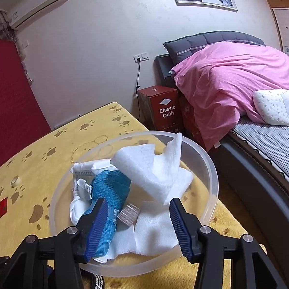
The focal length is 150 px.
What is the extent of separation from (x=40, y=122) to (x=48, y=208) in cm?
170.6

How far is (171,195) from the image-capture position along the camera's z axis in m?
0.15

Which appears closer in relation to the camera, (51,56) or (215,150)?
(215,150)

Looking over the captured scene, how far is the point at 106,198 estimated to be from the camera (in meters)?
0.15

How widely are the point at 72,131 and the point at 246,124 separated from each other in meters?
0.96

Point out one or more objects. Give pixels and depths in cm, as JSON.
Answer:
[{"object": "small beige roll", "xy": [129, 214], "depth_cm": 14.3}]

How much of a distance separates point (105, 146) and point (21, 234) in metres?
0.24

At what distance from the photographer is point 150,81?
1.74 m

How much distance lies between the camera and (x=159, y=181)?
0.459 feet

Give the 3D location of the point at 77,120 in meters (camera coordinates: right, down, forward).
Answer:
(-0.282, -0.108, 0.583)

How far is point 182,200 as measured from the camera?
17.3 cm

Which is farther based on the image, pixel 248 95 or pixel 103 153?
pixel 248 95

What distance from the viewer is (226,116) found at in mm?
808

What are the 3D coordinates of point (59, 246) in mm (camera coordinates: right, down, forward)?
(-43, 50, 54)

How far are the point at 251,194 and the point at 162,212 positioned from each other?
791 millimetres

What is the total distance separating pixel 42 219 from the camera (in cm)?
18.9

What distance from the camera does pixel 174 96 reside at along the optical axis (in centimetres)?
134.4

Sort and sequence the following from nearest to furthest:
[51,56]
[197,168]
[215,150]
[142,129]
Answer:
[197,168], [142,129], [215,150], [51,56]
